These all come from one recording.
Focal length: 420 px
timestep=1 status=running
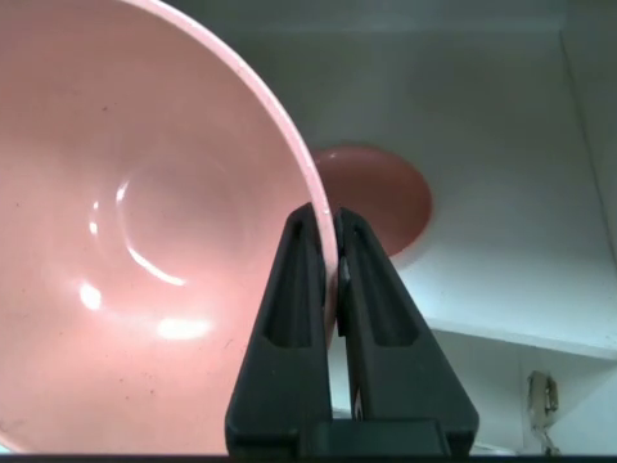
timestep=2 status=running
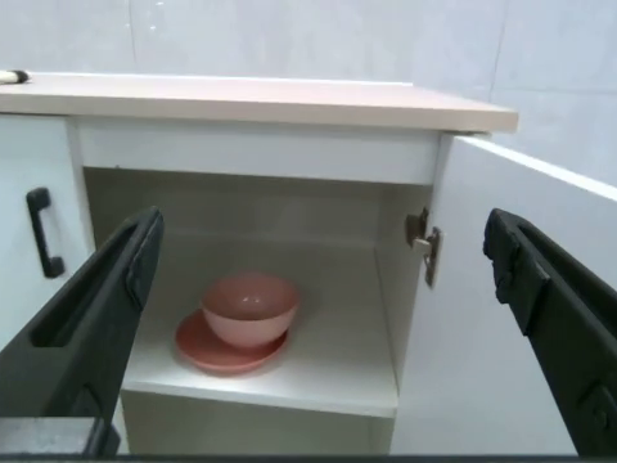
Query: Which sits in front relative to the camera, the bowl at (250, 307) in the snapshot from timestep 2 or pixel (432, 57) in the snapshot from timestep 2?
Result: the bowl at (250, 307) in the snapshot from timestep 2
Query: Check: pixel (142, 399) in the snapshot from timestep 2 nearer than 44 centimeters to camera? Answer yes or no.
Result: no
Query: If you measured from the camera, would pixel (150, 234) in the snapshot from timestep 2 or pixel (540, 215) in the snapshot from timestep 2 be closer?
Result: pixel (150, 234) in the snapshot from timestep 2
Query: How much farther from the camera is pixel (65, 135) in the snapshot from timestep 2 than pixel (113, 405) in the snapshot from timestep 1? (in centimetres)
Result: 22.9 centimeters
